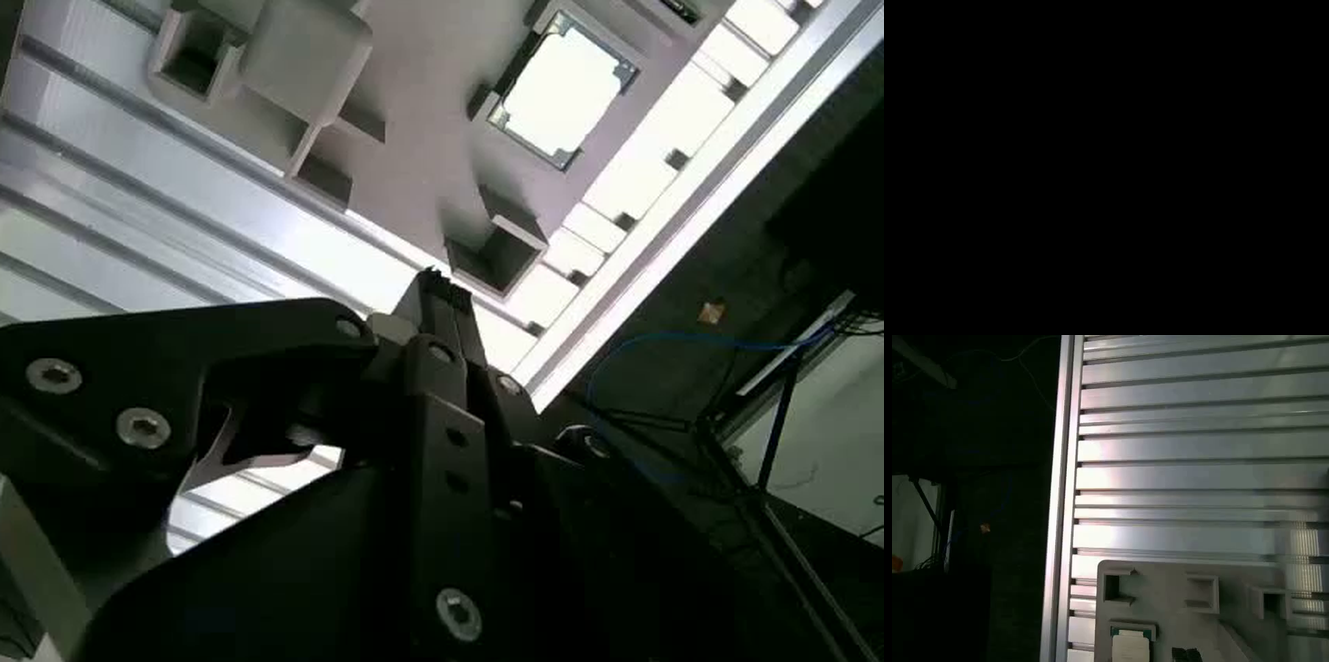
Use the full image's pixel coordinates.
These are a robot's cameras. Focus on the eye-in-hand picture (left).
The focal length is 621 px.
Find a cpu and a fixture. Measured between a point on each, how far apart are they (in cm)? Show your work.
Cpu: at (560, 92), depth ≈ 28.1 cm
Fixture: at (401, 111), depth ≈ 29.9 cm
Offset across the image ≈ 7.2 cm
Depth offset = 29.9 − 28.1 = 1.8 cm
Total distance = √(offset across the image² + depth offset²) = √(7.2² + 1.8²) = 7.4 cm
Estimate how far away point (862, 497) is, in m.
1.40
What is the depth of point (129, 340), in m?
0.09
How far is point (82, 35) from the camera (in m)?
0.28
